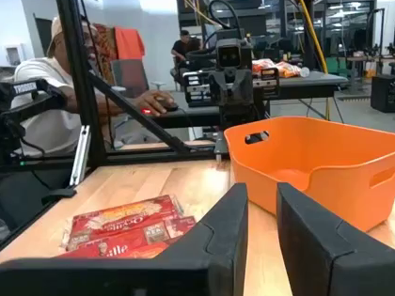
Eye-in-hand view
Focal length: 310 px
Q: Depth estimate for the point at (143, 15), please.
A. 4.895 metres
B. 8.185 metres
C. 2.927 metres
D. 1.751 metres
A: A
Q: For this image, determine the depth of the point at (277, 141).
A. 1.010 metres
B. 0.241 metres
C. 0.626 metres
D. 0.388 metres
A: C
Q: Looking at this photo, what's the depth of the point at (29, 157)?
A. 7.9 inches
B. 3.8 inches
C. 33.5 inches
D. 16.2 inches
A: C
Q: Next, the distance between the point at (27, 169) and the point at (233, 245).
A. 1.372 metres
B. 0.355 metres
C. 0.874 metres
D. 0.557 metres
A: C
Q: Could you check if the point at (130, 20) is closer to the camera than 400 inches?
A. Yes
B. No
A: A
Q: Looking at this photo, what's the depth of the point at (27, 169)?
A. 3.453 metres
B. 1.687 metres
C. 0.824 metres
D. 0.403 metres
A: C
